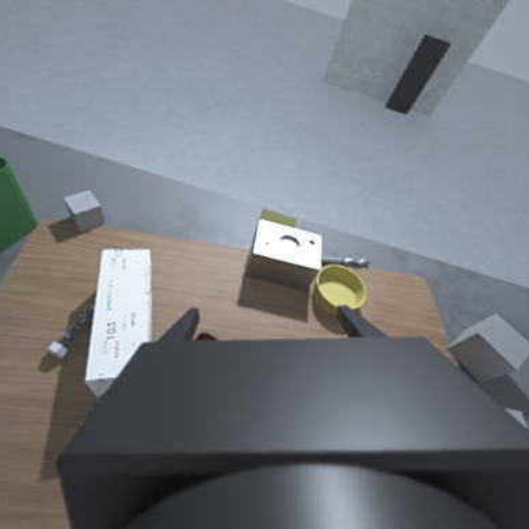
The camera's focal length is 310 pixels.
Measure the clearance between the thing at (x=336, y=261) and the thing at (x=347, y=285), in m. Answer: 0.02
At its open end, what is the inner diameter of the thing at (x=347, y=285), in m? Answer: 0.05
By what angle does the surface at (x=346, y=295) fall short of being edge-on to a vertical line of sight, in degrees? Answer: 89
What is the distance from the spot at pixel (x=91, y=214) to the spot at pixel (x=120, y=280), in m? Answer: 0.11
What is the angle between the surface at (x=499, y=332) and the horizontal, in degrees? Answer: 0
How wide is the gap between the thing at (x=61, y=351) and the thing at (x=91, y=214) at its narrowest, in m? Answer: 0.10
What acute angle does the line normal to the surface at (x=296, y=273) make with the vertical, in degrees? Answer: 90
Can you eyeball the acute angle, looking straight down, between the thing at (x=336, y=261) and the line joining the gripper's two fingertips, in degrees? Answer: 3
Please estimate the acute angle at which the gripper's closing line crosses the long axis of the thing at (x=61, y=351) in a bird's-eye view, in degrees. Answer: 67
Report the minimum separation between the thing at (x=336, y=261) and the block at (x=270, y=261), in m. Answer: 0.01
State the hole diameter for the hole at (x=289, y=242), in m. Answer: 0.02
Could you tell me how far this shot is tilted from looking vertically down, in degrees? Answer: 39
